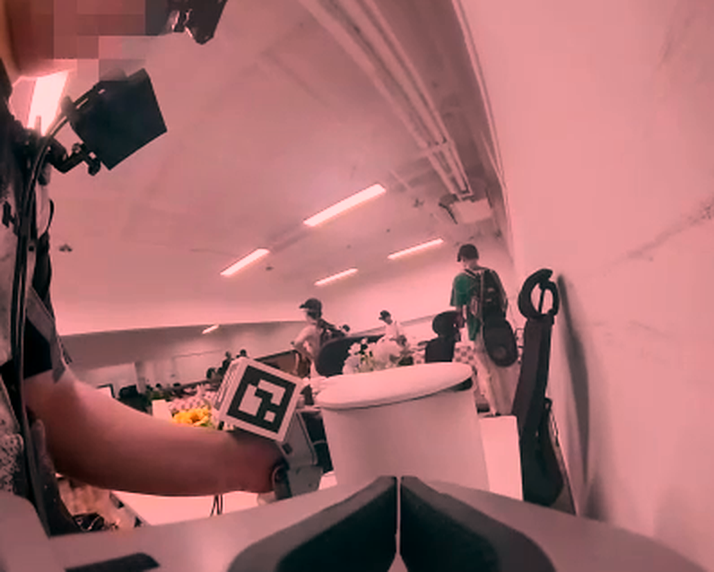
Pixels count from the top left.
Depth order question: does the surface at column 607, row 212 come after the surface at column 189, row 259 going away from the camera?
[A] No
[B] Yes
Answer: A
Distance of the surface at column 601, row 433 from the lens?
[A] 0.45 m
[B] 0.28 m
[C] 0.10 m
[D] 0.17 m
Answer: A
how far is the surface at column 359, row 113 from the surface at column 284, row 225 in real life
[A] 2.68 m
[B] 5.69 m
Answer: A
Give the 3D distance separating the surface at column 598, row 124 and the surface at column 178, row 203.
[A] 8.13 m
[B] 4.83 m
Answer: B
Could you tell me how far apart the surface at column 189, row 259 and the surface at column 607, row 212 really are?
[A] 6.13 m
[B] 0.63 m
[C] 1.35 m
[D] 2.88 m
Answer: A
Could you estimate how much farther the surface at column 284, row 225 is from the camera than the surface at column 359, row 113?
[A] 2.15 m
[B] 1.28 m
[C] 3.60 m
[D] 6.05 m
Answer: A
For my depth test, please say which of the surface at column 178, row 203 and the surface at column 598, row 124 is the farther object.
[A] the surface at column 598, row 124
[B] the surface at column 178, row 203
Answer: B
